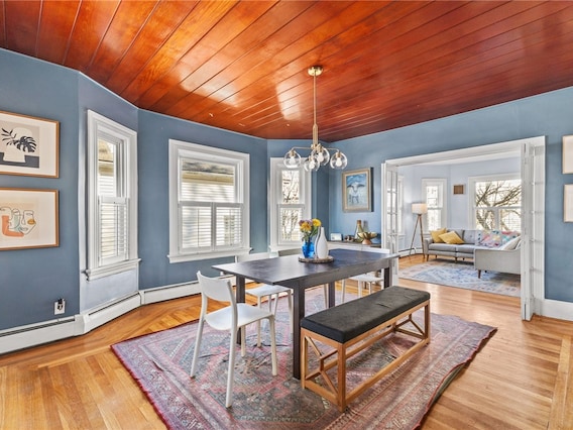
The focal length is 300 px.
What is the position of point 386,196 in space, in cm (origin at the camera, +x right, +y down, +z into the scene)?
(163, -30, 475)

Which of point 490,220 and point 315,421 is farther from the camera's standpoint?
point 490,220

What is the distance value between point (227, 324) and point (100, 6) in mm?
2255

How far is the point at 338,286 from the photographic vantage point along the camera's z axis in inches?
191

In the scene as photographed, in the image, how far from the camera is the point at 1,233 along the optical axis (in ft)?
8.54

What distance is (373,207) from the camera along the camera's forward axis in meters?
5.08

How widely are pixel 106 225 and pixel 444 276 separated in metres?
5.47

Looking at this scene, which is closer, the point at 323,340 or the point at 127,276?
the point at 323,340

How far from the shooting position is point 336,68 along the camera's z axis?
269cm

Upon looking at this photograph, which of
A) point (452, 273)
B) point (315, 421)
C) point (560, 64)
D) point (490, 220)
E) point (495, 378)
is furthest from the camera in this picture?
point (490, 220)

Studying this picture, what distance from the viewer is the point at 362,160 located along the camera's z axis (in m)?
5.20

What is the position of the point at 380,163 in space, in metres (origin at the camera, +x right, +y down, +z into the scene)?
(1.59, -0.87, 4.93)

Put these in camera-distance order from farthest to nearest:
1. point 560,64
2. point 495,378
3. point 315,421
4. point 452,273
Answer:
point 452,273 → point 560,64 → point 495,378 → point 315,421

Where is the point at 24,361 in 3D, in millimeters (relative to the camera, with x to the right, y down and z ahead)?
(-2104, 1184, 2499)

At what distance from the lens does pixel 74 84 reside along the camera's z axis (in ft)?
9.60

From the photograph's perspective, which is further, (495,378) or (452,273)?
(452,273)

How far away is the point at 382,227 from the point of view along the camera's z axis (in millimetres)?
4796

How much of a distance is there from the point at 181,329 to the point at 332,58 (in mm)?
2970

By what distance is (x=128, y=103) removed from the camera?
3.71 meters

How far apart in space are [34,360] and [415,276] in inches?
210

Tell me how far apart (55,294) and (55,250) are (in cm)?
41

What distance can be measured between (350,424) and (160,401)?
1.20 meters

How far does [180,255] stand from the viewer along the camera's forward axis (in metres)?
4.27
